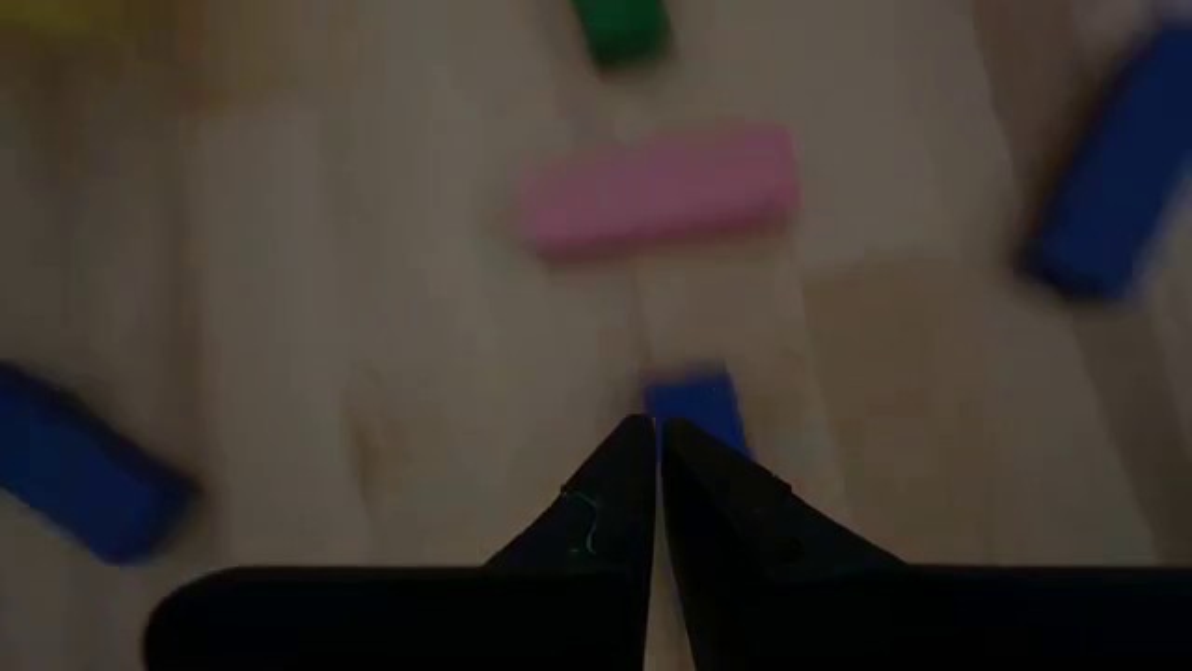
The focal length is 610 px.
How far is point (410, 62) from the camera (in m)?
0.18
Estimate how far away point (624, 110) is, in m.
0.18
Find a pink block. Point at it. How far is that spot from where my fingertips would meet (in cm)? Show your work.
Where the fingertips would meet: pixel (659, 440), depth ≈ 10.9 cm
Pink block: pixel (656, 191), depth ≈ 17.0 cm
Forward = object depth − fingertip depth = 17.0 − 10.9 = 6.1 cm
Right of the fingertips ≈ 0.5 cm
Down from the fingertips ≈ -6.0 cm
Distance = √(forward² + right² + down²) = √(6.1² + 0.5² + (-6.0)²) = 8.6 cm
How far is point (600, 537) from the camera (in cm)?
6.3
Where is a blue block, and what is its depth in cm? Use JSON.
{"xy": [699, 405], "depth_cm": 15.7}
